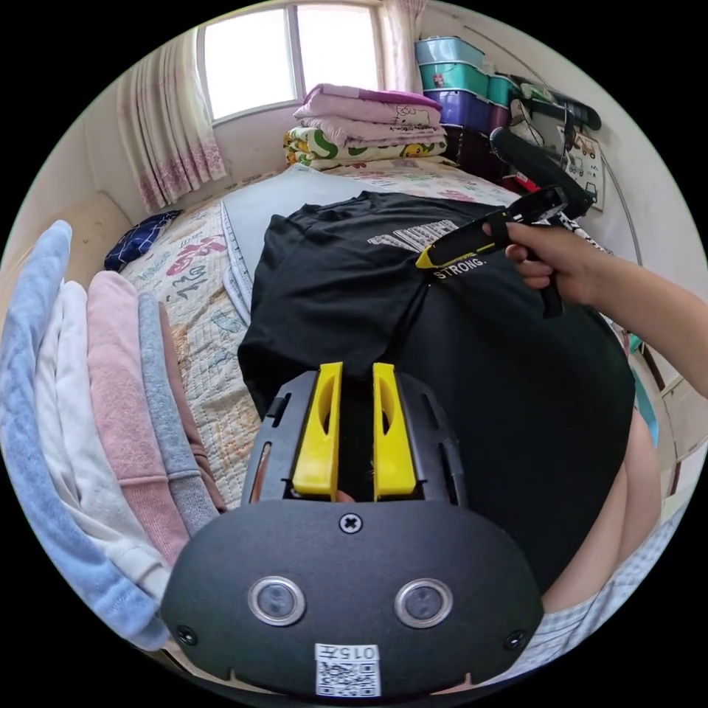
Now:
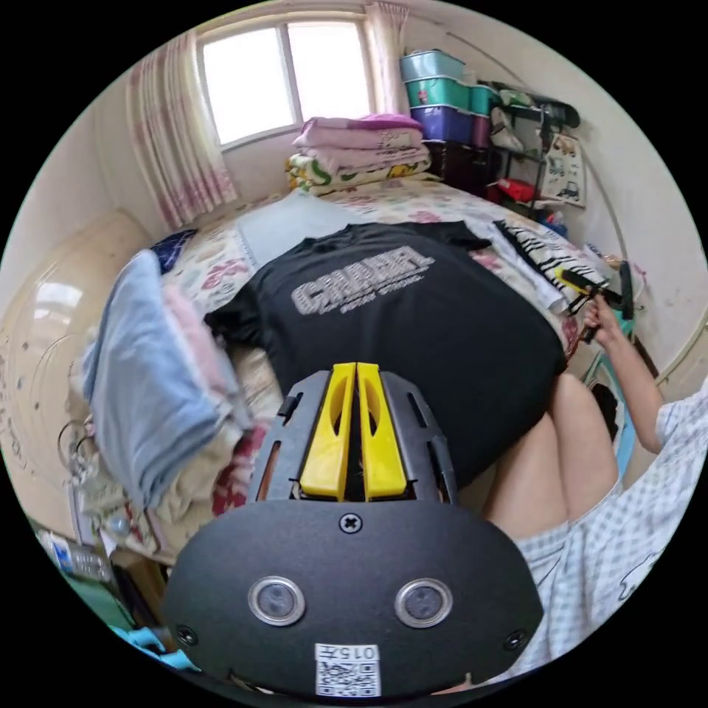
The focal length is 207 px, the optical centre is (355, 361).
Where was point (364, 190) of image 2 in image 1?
[375, 167]
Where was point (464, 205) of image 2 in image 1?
[493, 191]
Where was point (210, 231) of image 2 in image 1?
[194, 211]
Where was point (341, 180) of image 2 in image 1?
[349, 154]
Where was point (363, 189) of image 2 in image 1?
[373, 165]
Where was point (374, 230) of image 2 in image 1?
[399, 200]
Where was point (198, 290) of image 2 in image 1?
[163, 275]
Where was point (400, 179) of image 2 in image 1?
[415, 159]
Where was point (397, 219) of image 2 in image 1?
[425, 193]
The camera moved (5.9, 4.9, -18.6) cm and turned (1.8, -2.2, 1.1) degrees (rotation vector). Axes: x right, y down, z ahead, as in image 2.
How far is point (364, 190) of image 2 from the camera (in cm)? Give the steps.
Match in image 1: (375, 167)
Lens distortion: too large to triangulate
Estimated depth ≈ 100.9 cm
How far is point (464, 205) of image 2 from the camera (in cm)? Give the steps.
Match in image 1: (493, 191)
Lens distortion: too large to triangulate
Estimated depth ≈ 80.2 cm
